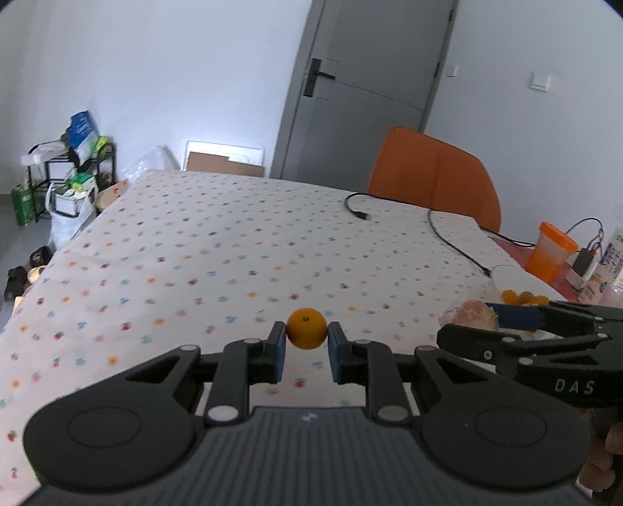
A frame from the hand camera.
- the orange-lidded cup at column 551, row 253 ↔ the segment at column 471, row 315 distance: 0.457 metres
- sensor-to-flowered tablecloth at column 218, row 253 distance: 0.277 metres
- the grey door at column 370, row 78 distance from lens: 1.413 metres
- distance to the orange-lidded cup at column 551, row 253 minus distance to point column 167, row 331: 0.241 metres
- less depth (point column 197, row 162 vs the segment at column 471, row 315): the segment at column 471, row 315
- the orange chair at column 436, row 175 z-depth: 0.775 metres
